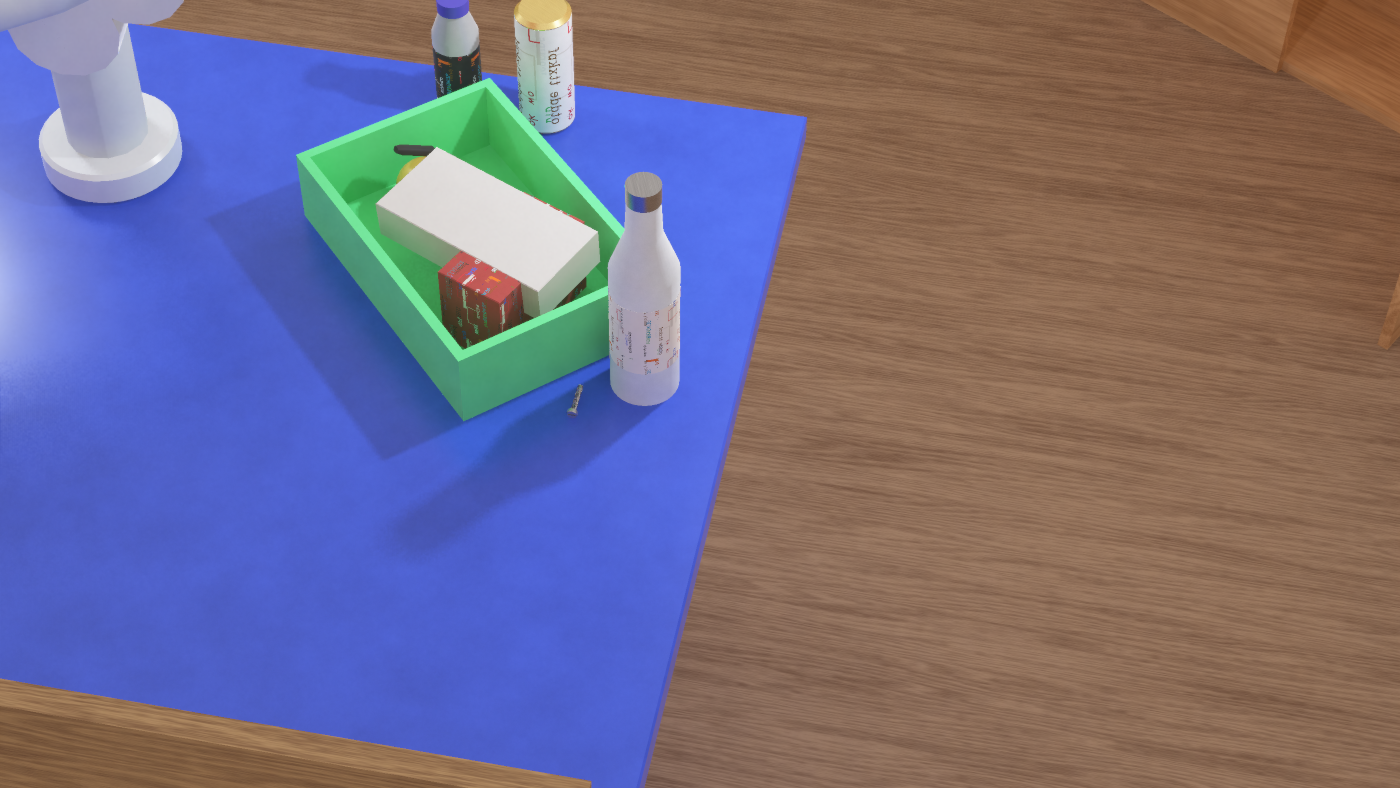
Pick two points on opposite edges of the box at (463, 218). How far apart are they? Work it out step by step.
Actual size ~ 18.8 cm
Edge pixels: (399, 183), (579, 282)
Size in the image = sqrt((579 - 399)**2 + (282 - 183)**2) = 205 px
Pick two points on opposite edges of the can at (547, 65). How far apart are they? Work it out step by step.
Actual size ~ 5.2 cm
Edge pixels: (517, 67), (573, 65)
Size in the image = sqrt((573 - 517)**2 + (67 - 65)**2) = 56 px
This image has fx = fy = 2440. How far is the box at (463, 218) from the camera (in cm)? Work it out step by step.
Distance from the camera = focal length * actual size / size in the image = 2440 * 18.8 / 205 = 223.8 cm
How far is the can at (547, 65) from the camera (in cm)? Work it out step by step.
Distance from the camera = focal length * actual size / size in the image = 2440 * 5.2 / 56 = 226.6 cm
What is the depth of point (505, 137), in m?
2.27
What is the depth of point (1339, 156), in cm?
330.1
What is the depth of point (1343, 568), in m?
2.83
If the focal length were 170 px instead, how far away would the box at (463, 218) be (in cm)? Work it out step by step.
Distance from the camera = focal length * actual size / size in the image = 170 * 18.8 / 205 = 15.6 cm
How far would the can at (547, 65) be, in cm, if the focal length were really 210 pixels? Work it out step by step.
Distance from the camera = focal length * actual size / size in the image = 210 * 5.2 / 56 = 19.5 cm
